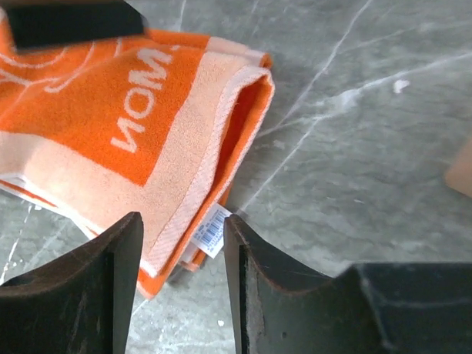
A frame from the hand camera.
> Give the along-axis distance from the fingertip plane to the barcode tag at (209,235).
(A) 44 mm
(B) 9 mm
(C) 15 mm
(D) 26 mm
A
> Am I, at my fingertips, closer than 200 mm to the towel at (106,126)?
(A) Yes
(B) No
A
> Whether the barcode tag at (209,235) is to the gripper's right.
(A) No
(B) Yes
B
